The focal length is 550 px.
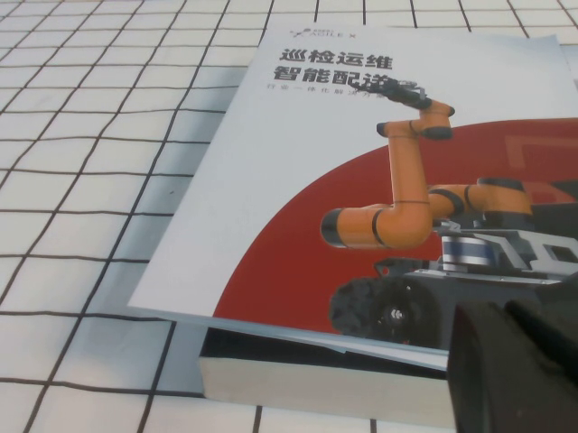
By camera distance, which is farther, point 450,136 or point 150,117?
point 150,117

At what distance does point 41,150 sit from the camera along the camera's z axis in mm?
397

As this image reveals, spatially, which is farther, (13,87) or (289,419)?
(13,87)

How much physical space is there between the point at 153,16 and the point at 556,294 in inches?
19.59

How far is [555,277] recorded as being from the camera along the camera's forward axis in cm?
21.4

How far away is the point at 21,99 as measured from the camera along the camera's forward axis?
0.456 meters

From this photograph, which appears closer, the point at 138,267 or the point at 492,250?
the point at 492,250

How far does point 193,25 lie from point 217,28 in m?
0.026

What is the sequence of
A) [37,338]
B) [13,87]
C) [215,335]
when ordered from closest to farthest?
[215,335]
[37,338]
[13,87]

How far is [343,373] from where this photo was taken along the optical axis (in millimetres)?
212

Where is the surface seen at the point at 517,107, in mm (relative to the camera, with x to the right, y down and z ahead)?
(130, -66, 318)

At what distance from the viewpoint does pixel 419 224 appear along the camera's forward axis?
0.238 meters

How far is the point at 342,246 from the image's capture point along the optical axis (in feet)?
0.768

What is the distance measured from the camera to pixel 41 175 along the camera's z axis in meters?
0.374

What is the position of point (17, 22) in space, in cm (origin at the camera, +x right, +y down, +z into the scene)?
(-29.1, -21.3, 58.8)

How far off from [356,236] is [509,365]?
14.7cm

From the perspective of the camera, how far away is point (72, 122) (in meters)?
0.423

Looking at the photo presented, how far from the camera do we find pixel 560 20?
503mm

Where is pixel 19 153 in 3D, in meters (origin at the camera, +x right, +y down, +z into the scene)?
(-0.194, -0.049, 0.395)

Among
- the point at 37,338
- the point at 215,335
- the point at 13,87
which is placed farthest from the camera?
the point at 13,87

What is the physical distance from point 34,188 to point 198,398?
7.86 inches

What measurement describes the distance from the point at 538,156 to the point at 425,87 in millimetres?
88

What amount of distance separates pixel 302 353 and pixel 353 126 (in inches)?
5.58
